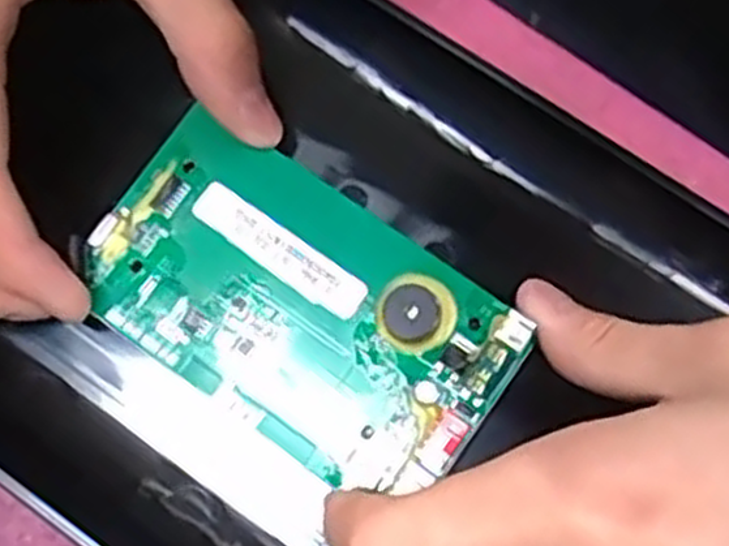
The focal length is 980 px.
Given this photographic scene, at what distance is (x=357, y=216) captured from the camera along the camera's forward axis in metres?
0.25

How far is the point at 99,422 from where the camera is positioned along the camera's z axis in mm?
252

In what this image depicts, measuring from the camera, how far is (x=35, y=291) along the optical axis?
234mm

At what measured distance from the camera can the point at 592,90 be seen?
0.864 ft

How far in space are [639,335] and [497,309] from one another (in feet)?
0.12

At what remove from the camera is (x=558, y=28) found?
449 millimetres

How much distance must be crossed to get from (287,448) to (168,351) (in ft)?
0.13

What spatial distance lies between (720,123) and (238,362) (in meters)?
0.27

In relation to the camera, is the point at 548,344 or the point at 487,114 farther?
the point at 487,114

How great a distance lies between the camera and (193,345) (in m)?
0.25

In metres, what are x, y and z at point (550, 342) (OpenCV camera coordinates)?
(0.044, 0.016, 0.229)

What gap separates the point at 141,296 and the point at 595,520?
12.9cm

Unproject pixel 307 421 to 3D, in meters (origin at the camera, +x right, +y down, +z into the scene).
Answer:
(-0.014, 0.036, 0.239)

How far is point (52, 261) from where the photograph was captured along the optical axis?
234 mm

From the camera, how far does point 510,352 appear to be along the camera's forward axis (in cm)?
22.9

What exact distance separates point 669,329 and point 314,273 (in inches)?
3.43

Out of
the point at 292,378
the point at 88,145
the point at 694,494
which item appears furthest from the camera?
the point at 88,145

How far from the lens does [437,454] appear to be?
0.753 feet

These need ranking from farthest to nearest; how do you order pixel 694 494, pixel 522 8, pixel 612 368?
pixel 522 8 > pixel 612 368 > pixel 694 494

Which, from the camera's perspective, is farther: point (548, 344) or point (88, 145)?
point (88, 145)

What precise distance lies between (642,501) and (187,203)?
0.14m

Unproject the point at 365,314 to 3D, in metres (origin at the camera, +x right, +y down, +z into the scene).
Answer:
(0.000, 0.010, 0.242)

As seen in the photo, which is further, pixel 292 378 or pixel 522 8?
pixel 522 8
